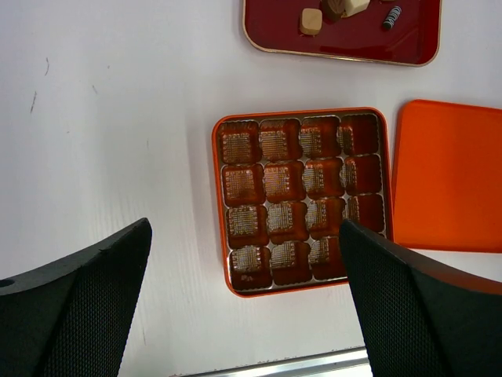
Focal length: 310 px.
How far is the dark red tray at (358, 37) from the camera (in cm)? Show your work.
Real size ≈ 23.4 cm
Edge pixels: (245, 32), (438, 32)
Apparent size = 438 - 245 = 193 px
Distance = focal length × real size / apparent size = 310 × 23.4 / 193 = 37.6 cm
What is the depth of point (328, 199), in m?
0.35
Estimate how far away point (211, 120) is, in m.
0.35
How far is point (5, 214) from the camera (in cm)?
32.5
